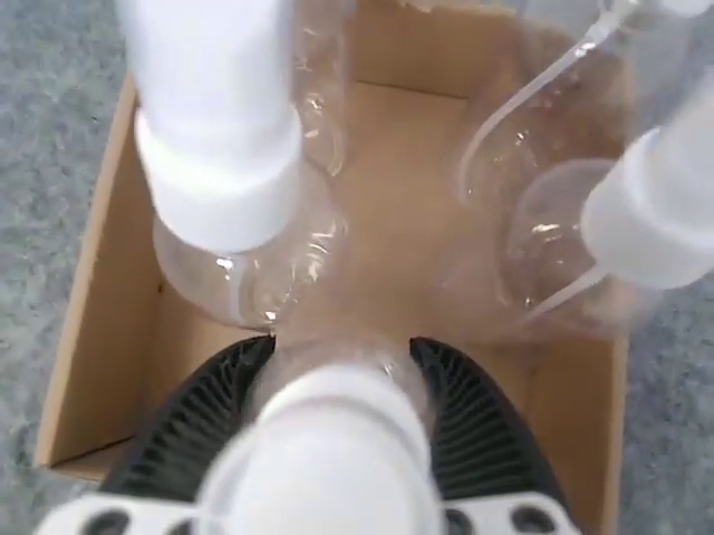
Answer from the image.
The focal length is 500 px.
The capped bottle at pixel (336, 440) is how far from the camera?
Around 0.065 m.
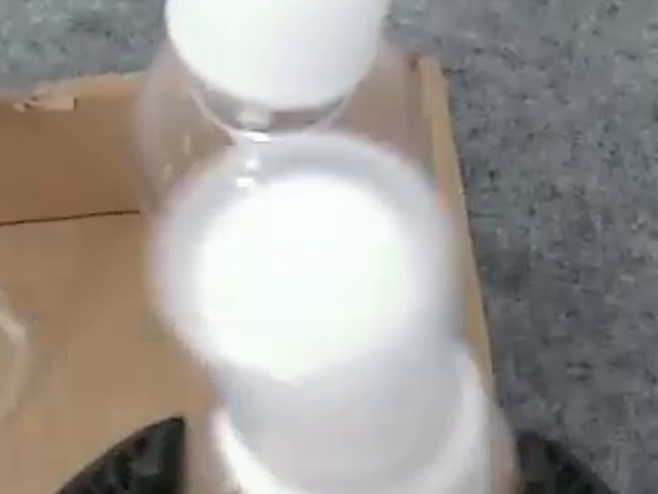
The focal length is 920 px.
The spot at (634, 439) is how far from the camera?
Around 0.208 m.
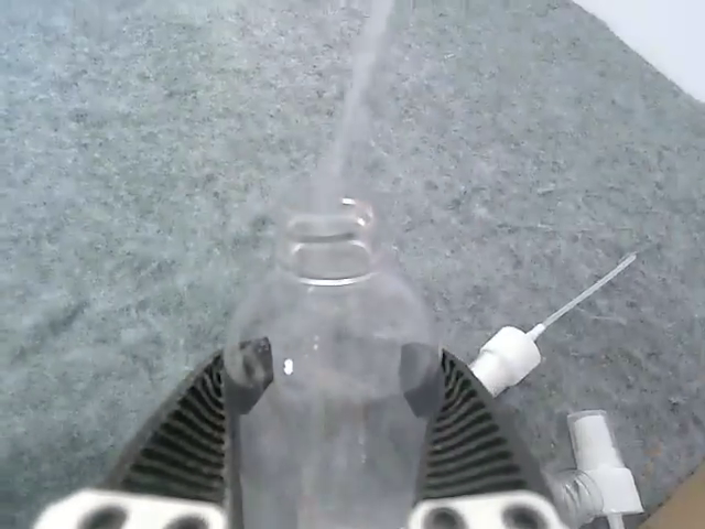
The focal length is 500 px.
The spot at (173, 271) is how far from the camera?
Around 0.235 m.
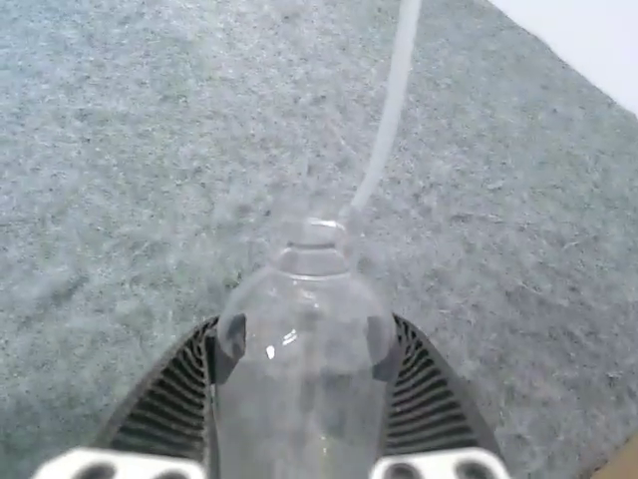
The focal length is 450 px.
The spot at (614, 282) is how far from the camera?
Around 0.269 m.
